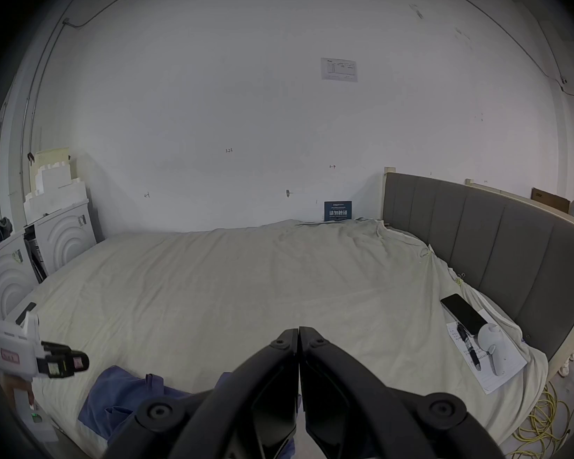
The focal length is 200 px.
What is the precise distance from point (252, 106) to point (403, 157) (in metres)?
1.001

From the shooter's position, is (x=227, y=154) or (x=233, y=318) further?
(x=227, y=154)

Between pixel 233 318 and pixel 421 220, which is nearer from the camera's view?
pixel 233 318

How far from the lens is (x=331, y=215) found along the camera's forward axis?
1238mm

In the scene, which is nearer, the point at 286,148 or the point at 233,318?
the point at 233,318

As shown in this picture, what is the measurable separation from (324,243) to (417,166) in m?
0.933

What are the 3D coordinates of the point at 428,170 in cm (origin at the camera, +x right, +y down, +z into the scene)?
(98.6, -43.9, 113.3)

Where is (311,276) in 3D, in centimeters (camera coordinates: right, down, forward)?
(7.7, 14.7, 60.3)

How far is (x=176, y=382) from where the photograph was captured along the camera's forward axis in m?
0.270

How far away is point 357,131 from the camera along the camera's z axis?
1.075 m

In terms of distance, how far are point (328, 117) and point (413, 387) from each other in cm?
126.4

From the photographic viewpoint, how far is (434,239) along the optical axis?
0.621m

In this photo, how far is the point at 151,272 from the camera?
661 millimetres

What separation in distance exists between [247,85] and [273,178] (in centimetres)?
60.7

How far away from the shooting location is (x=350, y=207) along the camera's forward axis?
122.4 centimetres

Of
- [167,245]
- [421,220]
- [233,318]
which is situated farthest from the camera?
[167,245]

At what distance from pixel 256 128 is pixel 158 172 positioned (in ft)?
2.320

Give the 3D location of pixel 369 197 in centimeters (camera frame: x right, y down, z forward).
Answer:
(52.9, -21.6, 120.1)

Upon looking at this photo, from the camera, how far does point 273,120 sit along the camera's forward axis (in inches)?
41.73

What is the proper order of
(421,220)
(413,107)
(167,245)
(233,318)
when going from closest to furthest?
(233,318) → (421,220) → (167,245) → (413,107)

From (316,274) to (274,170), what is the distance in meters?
0.753

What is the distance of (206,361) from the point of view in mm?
328

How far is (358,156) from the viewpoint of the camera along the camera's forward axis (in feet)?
3.690
